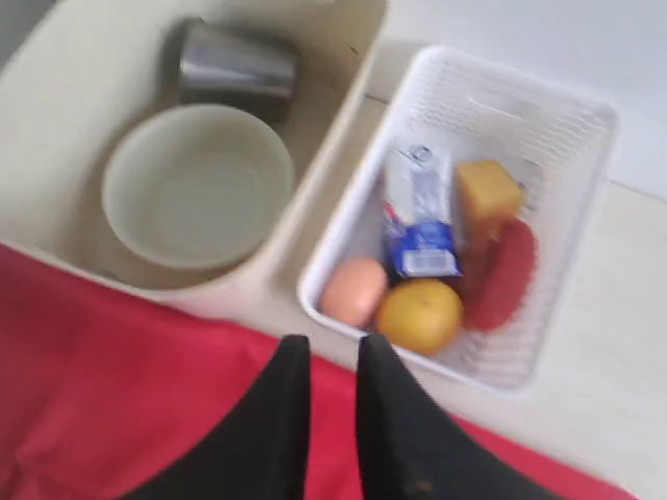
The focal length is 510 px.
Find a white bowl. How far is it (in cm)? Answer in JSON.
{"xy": [199, 188], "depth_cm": 40.4}
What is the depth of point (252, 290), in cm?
31.8
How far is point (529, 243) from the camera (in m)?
0.354
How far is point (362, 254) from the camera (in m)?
0.390
